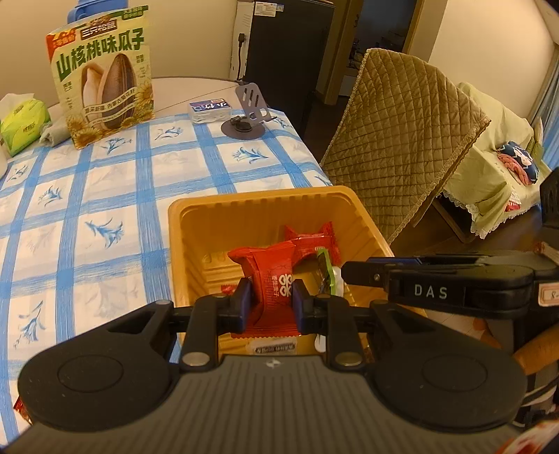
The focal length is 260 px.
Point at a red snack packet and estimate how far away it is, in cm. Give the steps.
Position in the image: (268, 268)
Edges: (261, 248), (265, 336)
Apparent size = sqrt((265 - 261)^2 + (336 - 248)^2) = 88 px
True size: about 5.5 cm
Depth = focal length * true size / apparent size = 260 * 5.5 / 88 = 16.2 cm
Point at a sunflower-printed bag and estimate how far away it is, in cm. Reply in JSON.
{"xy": [100, 56], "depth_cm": 31.1}
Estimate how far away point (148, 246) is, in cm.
29.1
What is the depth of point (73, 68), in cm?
28.5
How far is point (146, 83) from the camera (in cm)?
42.3
